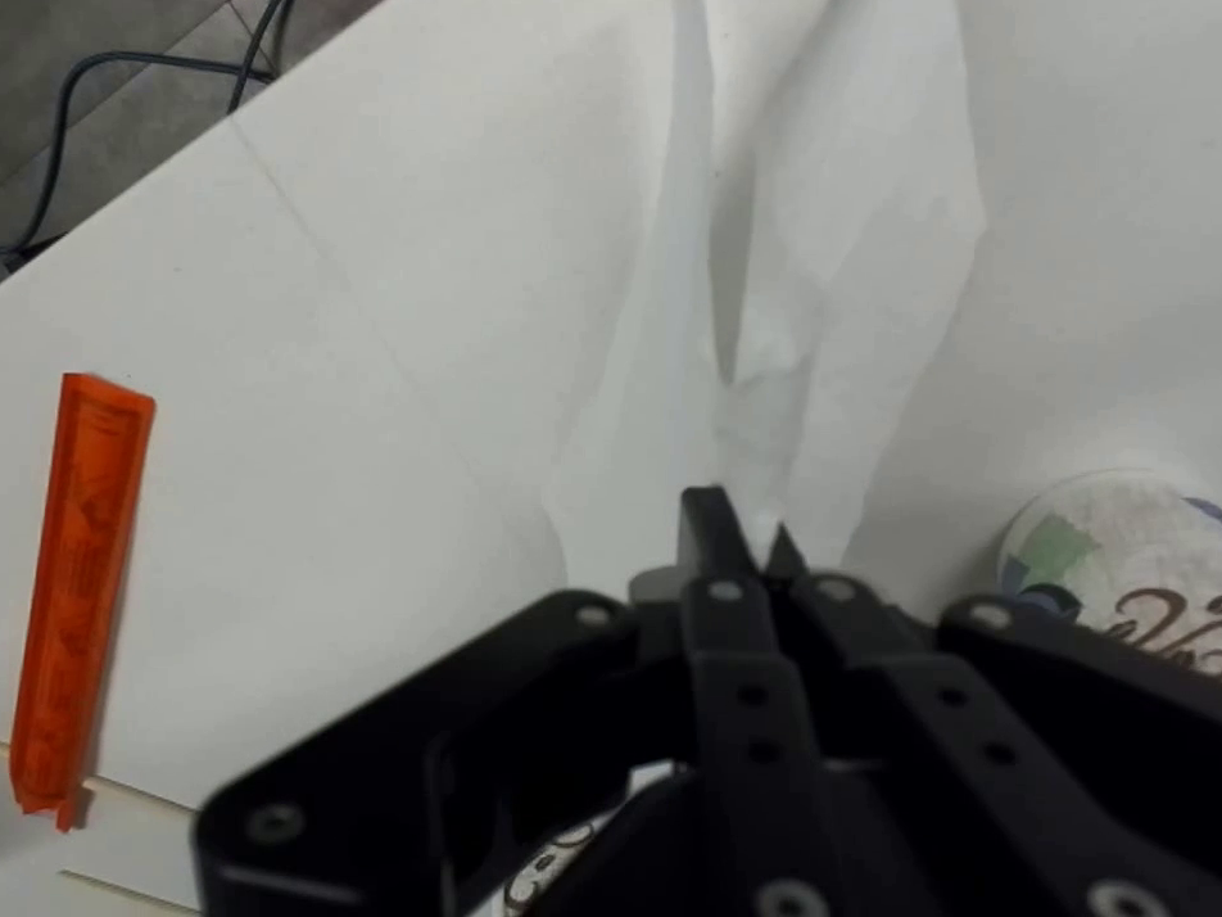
### Give your best guess for how wide the orange strip at (85, 596) is.
About 0.031 m

### The orange strip at (85, 596) — depth?
About 0.339 m

